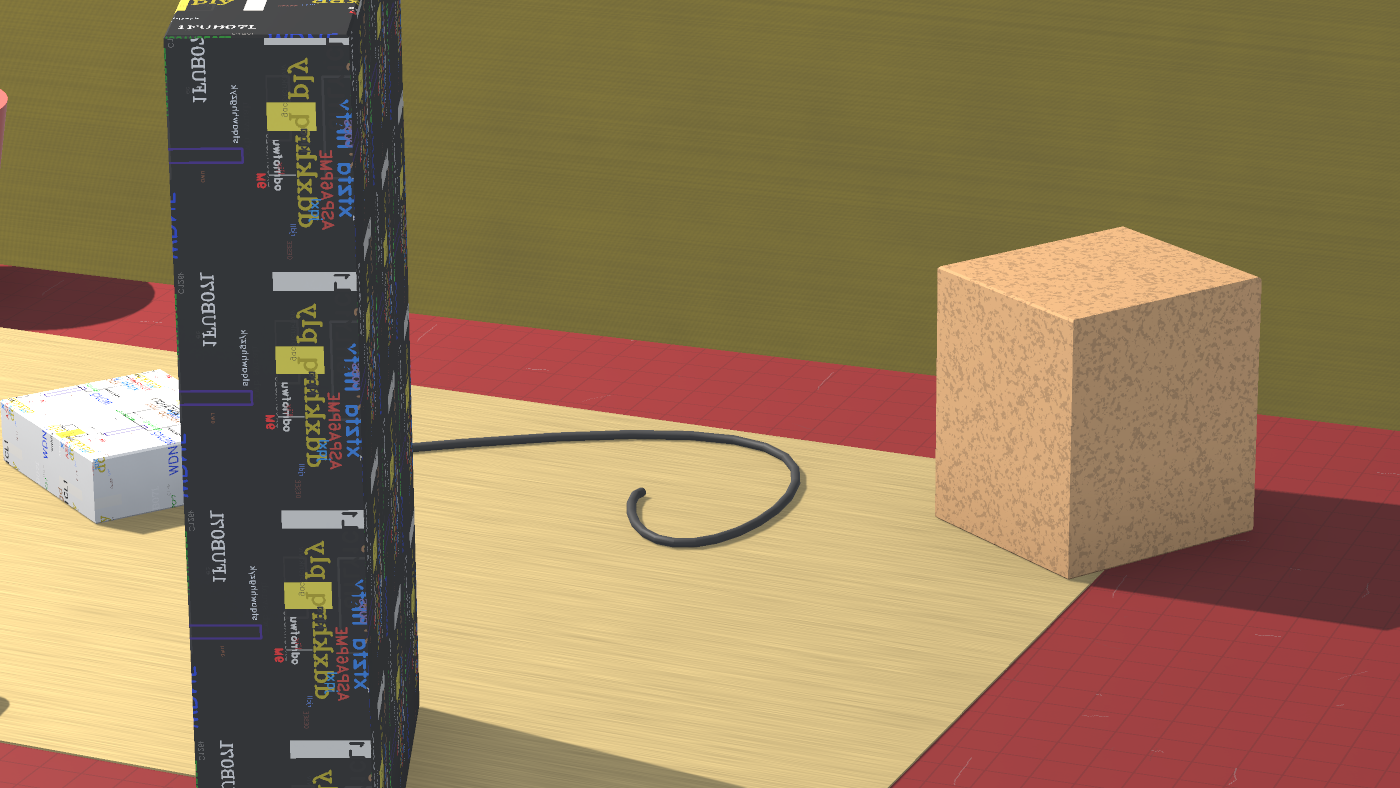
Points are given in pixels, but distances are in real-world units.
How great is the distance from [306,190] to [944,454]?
47.7 centimetres

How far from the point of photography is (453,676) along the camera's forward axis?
1.642 meters

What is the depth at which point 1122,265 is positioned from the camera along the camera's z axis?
1755mm

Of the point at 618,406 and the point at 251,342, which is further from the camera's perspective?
the point at 618,406

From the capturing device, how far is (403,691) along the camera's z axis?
60.69 inches

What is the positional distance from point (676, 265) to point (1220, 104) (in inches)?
11.04

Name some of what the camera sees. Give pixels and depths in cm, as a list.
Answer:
- box (101, 444): 179.4 cm

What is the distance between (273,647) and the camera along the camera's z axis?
1.397 metres

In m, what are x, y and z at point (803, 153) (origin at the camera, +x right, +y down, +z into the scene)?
(0.048, -0.111, 2.184)

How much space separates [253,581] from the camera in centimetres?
139.0

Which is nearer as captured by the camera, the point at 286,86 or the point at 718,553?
the point at 286,86

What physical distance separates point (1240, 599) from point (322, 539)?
0.446m

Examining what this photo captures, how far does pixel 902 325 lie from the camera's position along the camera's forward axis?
219.2 cm

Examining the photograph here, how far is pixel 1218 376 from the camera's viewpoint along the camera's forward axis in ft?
5.712

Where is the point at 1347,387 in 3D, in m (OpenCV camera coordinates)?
(0.290, -0.003, 2.120)

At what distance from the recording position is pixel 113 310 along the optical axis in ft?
6.681

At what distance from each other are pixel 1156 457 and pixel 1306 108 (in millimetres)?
396
